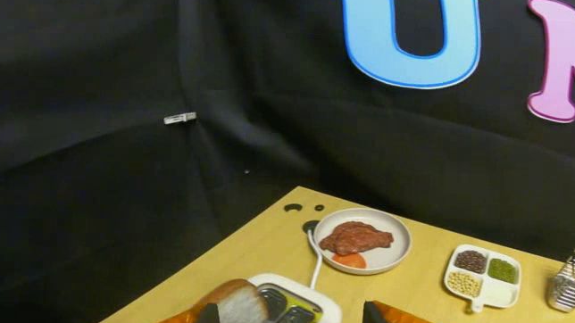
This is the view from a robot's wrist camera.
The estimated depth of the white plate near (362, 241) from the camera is 553 mm.
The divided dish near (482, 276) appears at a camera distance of 414 mm.
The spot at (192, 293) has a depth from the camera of 448 mm.
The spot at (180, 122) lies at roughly 853 mm from the camera.
